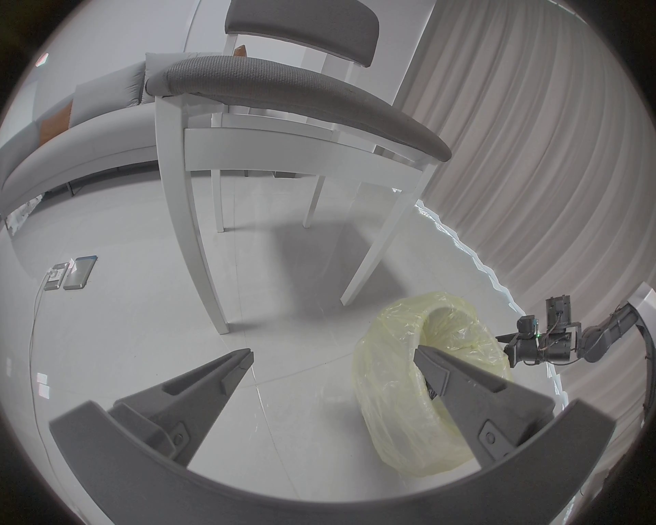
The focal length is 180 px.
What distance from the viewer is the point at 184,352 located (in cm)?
28.9

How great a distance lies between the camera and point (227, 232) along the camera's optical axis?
572 mm

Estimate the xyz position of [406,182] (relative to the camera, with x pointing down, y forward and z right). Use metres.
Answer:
(-0.129, 0.250, 0.123)

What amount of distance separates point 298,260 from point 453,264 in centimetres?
89.4

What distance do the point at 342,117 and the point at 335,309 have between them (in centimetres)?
44.1

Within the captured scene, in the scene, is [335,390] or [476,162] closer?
[335,390]

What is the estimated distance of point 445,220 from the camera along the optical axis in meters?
1.273

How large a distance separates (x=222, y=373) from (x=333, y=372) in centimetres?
36.7

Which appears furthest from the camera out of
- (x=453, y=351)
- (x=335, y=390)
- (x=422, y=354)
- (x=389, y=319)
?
(x=335, y=390)

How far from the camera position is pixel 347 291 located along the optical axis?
1.567 ft

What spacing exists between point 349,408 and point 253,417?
0.652ft

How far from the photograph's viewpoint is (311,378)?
34.5 cm

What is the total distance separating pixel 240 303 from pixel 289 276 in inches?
6.48

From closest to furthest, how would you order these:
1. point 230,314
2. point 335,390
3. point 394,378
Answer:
point 394,378 < point 335,390 < point 230,314

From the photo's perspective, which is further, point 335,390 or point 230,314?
point 230,314

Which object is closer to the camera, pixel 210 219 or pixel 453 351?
pixel 453 351

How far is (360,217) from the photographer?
926 millimetres

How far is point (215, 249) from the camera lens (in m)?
0.508

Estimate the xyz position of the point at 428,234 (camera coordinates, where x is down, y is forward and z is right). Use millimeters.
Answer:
(-198, 1090, 680)

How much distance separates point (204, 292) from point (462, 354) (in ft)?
1.568

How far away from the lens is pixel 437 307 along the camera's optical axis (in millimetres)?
257

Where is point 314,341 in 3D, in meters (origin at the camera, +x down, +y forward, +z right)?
(0.189, 0.408, -0.033)

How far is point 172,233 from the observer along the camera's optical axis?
491mm
